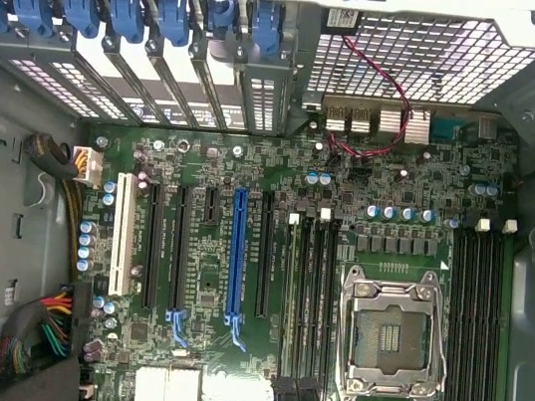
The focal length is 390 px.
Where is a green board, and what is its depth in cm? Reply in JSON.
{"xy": [273, 164], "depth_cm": 29.4}
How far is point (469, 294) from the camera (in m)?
0.29
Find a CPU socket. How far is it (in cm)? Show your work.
Pixel: (391, 355)
Edge pixels: (388, 396), (396, 282)
Size in the image = sqrt((396 - 388)^2 + (396 - 282)^2) = 114 px
Physical size ≈ 8.4 cm
Depth = focal length * physical size / size in the image = 390 * 8.4 / 114 = 28.7 cm
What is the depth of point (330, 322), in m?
0.29
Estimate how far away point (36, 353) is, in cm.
25.5
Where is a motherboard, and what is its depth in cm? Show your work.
Pixel: (247, 261)
Edge pixels: (93, 292), (509, 294)
Size in the image = sqrt((509 - 93)^2 + (294 - 292)^2) = 416 px
Physical size ≈ 30.9 cm
Depth = focal length * physical size / size in the image = 390 * 30.9 / 416 = 29.0 cm
